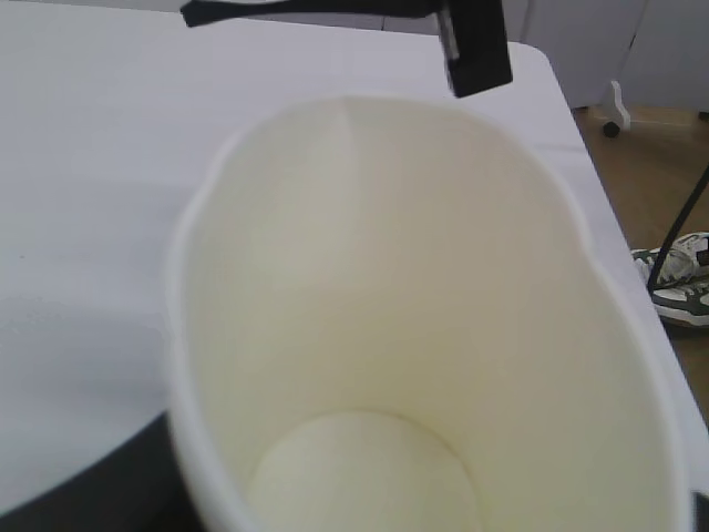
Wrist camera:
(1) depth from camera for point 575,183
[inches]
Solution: 12.2 inches
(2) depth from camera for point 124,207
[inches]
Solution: 11.0 inches
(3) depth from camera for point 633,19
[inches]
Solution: 59.9 inches
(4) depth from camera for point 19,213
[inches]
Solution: 10.7 inches
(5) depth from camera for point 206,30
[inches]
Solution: 18.0 inches
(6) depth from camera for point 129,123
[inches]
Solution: 13.4 inches
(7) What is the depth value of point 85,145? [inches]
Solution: 12.6 inches
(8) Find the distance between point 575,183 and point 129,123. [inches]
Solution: 10.6 inches
